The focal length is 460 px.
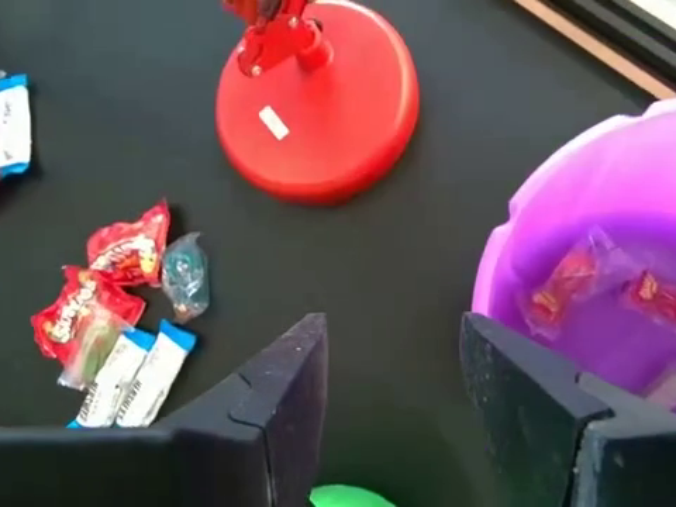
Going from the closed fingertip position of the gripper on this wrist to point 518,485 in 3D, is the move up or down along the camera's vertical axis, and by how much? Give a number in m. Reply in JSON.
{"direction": "down", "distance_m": 0.021}

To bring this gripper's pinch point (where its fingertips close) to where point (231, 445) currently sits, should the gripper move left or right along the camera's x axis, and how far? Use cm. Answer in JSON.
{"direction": "left", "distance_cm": 2.6}

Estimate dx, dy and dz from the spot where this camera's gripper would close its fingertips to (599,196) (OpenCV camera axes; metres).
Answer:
(0.121, -0.049, 0.123)

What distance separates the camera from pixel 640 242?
0.851 ft

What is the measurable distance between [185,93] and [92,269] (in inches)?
6.25

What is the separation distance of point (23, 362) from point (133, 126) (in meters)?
0.22

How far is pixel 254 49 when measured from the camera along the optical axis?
27.5cm

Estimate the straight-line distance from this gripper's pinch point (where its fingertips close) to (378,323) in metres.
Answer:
0.21

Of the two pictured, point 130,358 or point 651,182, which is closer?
point 651,182

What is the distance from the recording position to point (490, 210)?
30.2cm

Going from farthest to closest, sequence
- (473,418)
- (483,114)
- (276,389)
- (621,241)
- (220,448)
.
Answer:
(483,114) → (473,418) → (621,241) → (276,389) → (220,448)

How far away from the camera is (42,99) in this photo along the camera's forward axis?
419 mm

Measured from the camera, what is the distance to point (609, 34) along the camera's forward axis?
289 mm

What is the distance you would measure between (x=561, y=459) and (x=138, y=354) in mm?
337

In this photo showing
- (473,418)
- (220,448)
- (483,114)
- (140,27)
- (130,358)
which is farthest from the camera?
(140,27)

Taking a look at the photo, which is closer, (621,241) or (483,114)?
(621,241)

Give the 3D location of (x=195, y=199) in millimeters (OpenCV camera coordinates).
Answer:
(-112, -43, 364)

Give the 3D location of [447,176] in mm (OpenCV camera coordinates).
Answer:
(76, -53, 313)

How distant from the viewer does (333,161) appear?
30.8 centimetres

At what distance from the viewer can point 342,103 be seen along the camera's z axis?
31.1cm

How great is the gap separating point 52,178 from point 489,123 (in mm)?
365

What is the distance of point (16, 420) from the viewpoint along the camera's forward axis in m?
0.38

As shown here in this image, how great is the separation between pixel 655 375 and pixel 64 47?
52.9 cm

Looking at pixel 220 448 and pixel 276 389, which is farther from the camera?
pixel 276 389

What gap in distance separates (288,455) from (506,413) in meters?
0.04

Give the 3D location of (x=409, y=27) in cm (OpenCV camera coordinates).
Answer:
(5.3, -16.7, 33.5)

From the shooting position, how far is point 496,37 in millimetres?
317
